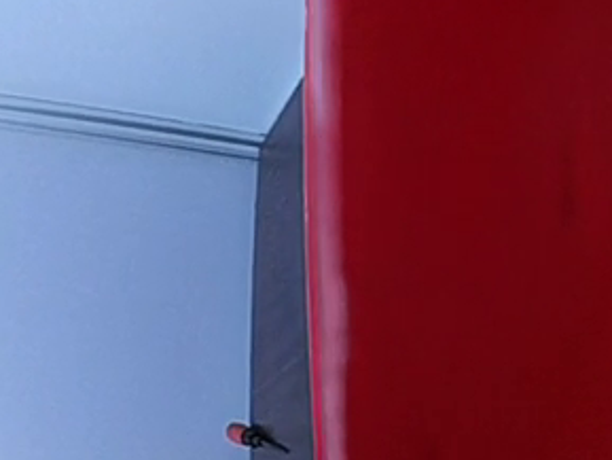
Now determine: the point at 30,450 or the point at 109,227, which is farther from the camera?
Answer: The point at 109,227 is further.
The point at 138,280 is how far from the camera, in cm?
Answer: It's 83.5 centimeters away.
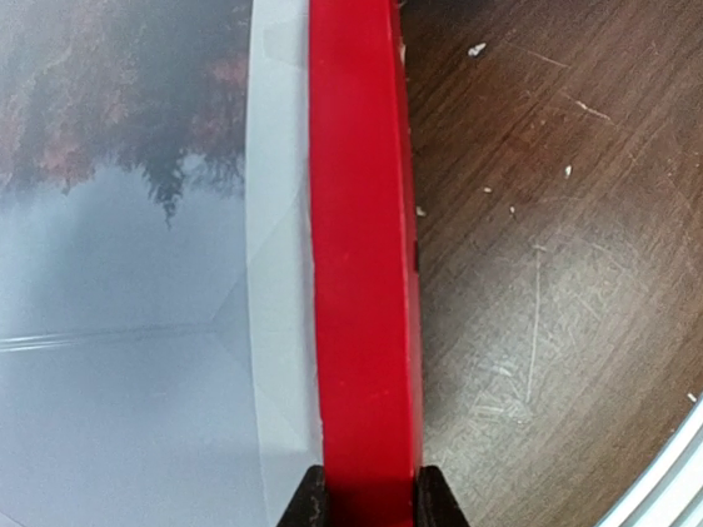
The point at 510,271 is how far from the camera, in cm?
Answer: It's 15.5 centimeters away.
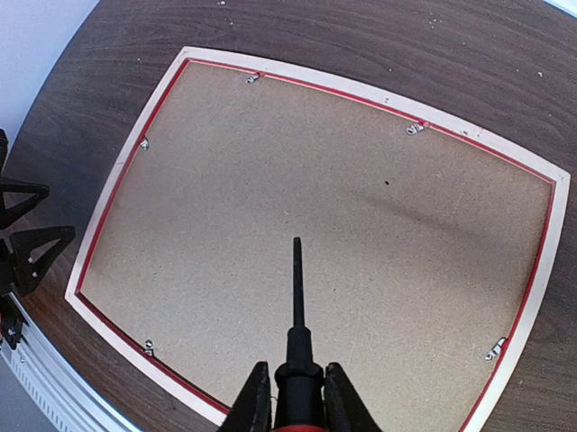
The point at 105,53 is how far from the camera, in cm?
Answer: It's 38.4 centimeters away.
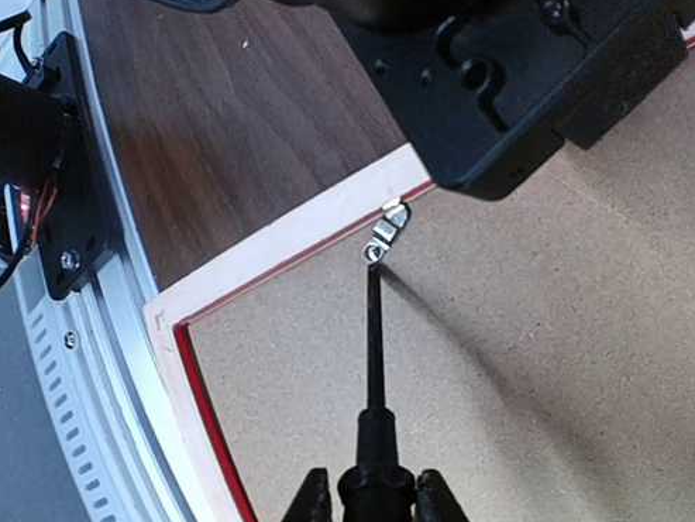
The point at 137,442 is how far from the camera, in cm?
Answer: It's 22.2 centimeters away.
